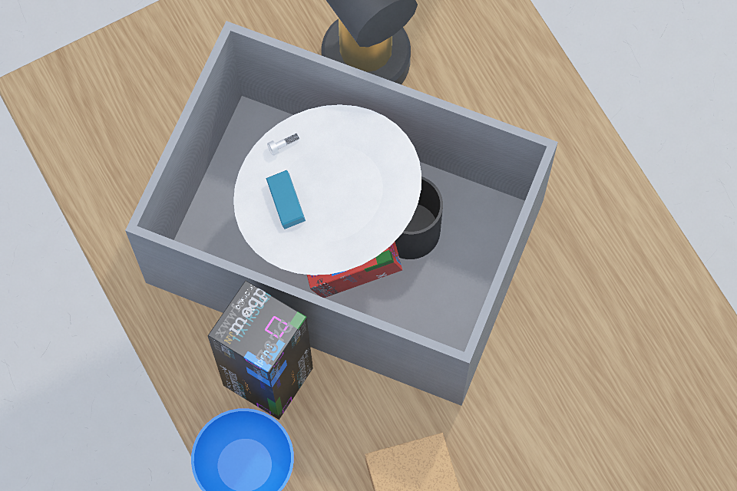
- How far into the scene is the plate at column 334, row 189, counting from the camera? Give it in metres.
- 1.85 metres.
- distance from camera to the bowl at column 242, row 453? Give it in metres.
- 1.87 metres.
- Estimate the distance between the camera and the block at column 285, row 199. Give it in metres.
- 1.83 metres.
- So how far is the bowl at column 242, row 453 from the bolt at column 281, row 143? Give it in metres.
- 0.34 metres.
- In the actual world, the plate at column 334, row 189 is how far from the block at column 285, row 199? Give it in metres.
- 0.05 metres.
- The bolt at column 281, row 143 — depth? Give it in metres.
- 1.86 metres.
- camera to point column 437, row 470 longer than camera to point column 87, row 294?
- No.
